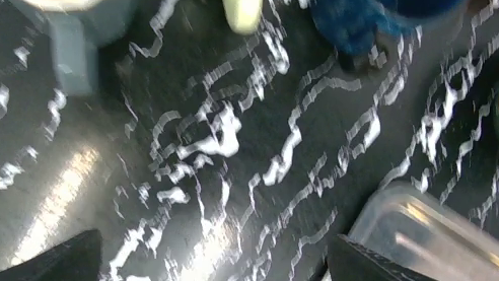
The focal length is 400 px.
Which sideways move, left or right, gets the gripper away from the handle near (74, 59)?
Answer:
Right.
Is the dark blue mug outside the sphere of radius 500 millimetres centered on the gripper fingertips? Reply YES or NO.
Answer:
NO.
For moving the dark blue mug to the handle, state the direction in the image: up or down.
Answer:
Down.
